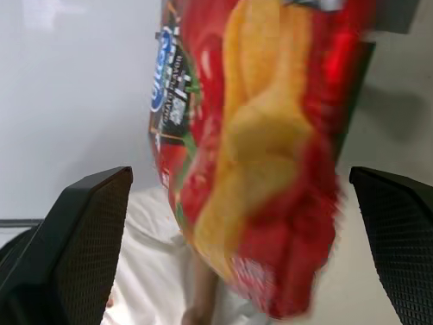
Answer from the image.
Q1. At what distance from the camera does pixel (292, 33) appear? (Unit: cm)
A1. 8.8 cm

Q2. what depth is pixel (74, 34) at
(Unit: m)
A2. 0.872 m

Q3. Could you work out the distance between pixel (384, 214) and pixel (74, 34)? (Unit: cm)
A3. 95.6 cm

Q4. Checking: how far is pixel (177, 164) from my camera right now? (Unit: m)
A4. 0.184 m

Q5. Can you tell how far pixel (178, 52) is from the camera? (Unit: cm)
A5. 18.7 cm

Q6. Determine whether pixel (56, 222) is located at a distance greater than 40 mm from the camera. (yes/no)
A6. Yes

